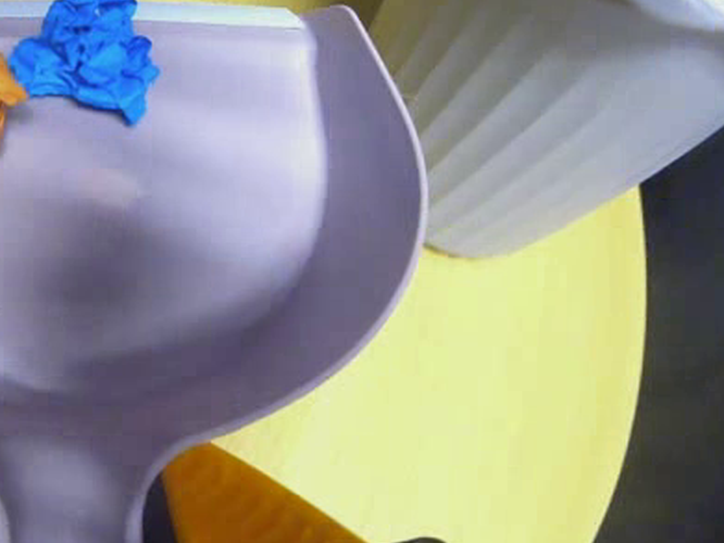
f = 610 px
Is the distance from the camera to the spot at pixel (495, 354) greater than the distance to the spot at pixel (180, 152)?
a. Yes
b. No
a
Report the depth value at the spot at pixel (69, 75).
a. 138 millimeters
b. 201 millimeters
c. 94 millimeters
a
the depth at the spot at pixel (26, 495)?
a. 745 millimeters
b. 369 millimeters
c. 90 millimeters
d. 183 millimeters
c
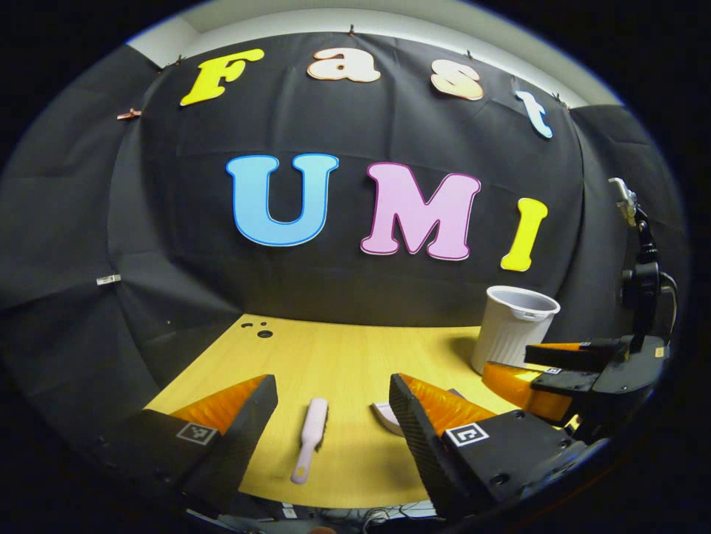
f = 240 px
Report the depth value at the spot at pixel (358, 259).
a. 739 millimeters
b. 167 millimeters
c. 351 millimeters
a
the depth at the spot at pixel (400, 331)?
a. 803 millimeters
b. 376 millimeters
a
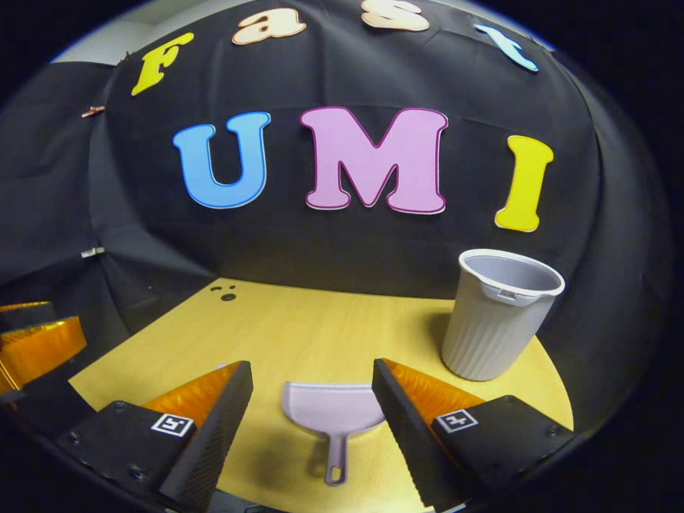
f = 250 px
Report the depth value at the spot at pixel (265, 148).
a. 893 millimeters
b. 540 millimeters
b
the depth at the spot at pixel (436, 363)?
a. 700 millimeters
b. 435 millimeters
b
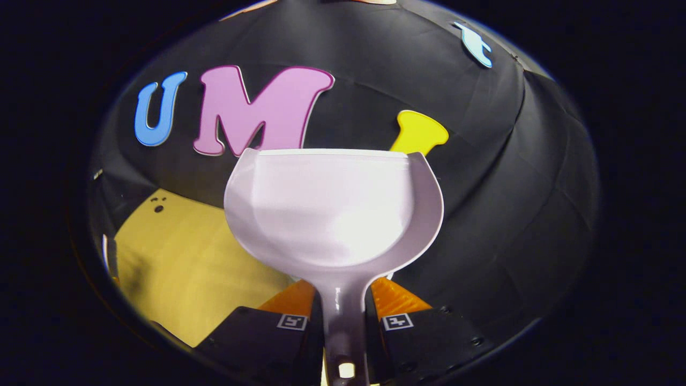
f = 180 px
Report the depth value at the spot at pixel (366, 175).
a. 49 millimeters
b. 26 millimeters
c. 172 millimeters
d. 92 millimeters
c
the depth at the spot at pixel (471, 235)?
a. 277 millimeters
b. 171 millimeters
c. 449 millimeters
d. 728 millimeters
c
